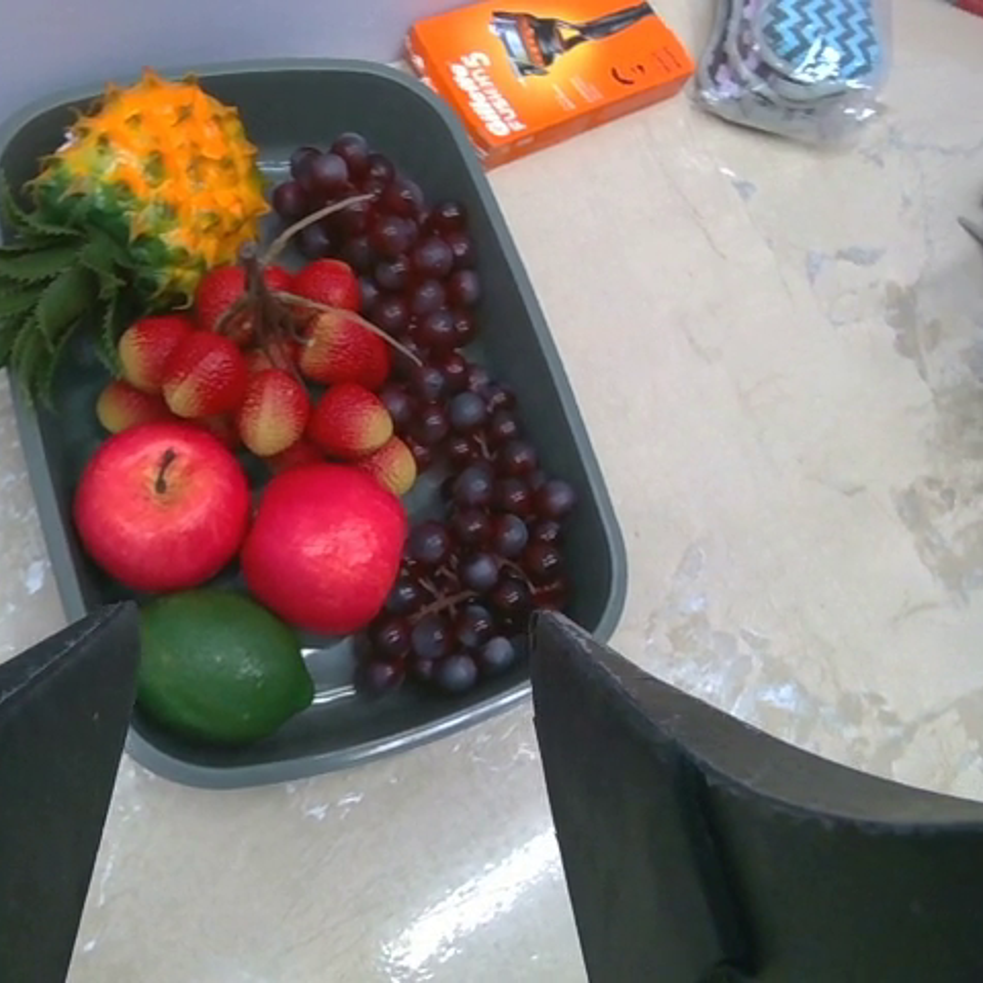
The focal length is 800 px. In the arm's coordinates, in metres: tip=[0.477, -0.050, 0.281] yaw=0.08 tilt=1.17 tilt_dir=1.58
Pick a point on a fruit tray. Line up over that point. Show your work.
Fruit tray: pixel (295, 103)
Going straight down, the gripper lands at: (277, 707)
Gap right in the image ≈ -0.001 m
Gap up in the image ≈ 0.324 m
Image right, in the arm's axes = (cos(yaw), sin(yaw)) = (cos(0.08), sin(0.08)) = (0.997, 0.080)
Image up, in the arm's axes = (-sin(yaw), cos(yaw)) = (-0.080, 0.997)
Move = gap right · image right + gap up · image up = -0.001 · (0.997, 0.080) + 0.324 · (-0.080, 0.997) = (-0.027, 0.323) m
Target = tip + move = (0.477, -0.050) + (-0.027, 0.323) = (0.450, 0.273) m
Distance to move = √((-0.027)² + 0.323²) = 0.324 m
Already lined up (within 0.02 m)? 0.324 ≥ 0.02, so no
